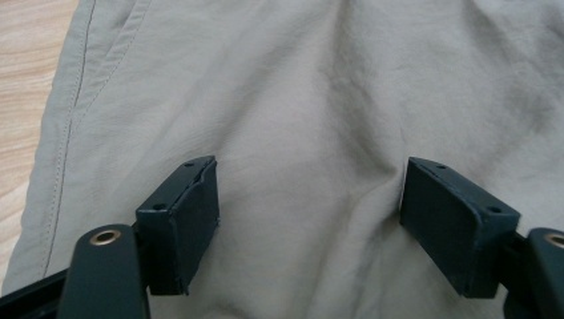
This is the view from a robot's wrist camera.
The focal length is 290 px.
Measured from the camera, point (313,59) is 138 millimetres away.
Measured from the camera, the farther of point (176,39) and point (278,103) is point (176,39).
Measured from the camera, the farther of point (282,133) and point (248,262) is point (282,133).
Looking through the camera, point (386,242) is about 94 millimetres away.
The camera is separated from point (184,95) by 124 millimetres.
